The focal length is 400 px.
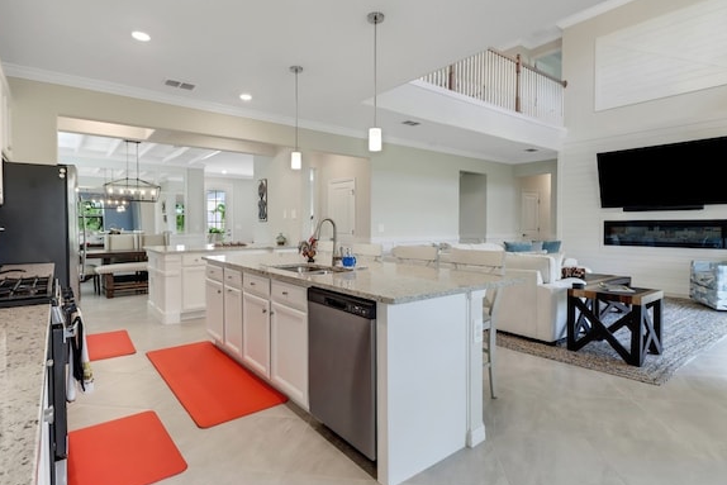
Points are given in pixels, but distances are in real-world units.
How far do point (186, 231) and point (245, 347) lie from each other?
8.08 meters

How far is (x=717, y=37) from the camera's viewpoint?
6193mm

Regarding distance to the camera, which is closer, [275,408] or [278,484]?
[278,484]

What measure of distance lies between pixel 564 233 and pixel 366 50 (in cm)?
626

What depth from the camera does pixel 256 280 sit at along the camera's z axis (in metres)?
2.89

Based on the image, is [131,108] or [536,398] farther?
[131,108]

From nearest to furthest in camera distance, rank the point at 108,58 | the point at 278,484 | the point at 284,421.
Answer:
1. the point at 278,484
2. the point at 284,421
3. the point at 108,58

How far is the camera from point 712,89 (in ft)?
20.7

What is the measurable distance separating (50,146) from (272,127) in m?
2.42

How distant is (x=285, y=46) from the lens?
131 inches

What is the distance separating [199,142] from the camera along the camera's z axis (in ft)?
18.8

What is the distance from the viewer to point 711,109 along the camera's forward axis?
633 centimetres

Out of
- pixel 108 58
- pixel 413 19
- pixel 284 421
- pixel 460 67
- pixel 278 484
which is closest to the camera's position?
pixel 278 484

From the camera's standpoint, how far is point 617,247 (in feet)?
24.0

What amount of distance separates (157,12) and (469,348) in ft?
10.1

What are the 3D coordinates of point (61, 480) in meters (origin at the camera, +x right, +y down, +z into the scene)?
(-1.33, 1.05, 1.71)

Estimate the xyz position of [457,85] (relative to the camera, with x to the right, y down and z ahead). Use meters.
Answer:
(1.36, -2.26, 5.78)

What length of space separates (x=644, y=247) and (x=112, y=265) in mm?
9235

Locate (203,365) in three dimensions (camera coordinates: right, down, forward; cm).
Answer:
(-139, 106, 340)

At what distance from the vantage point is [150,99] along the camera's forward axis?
430cm

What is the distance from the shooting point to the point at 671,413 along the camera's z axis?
2.63 m

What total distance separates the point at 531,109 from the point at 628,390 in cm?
564

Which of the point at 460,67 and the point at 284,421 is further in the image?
the point at 460,67
